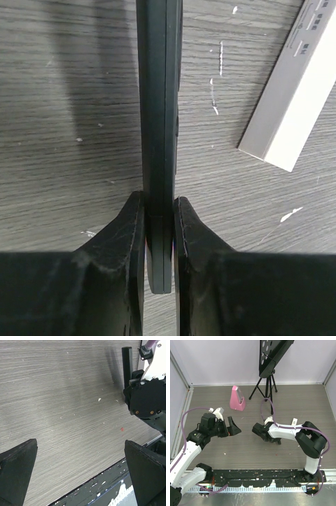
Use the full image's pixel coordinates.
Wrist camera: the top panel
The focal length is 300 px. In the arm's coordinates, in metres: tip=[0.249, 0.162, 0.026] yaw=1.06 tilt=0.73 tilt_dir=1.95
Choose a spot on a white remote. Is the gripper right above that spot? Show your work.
White remote: pixel (303, 77)
Where the gripper would land: (145, 190)
Gap right in the picture ~ 0.087 m
Gap up in the picture ~ 0.058 m
Picture right, in the arm's axes = (cos(yaw), sin(yaw)) = (cos(1.06), sin(1.06)) = (0.489, 0.872)
Picture up, in the arm's axes = (-sin(yaw), cos(yaw)) = (-0.872, 0.489)
Move = gap right * picture right + gap up * picture up = 0.087 * (0.489, 0.872) + 0.058 * (-0.872, 0.489) = (-0.008, 0.104) m
New position = tip + move = (0.249, 0.162) + (-0.008, 0.104) = (0.241, 0.266) m
Length of the move = sqrt((-0.008)**2 + 0.104**2) = 0.104 m
Lined up (within 0.02 m)? 0.104 >= 0.02, so no
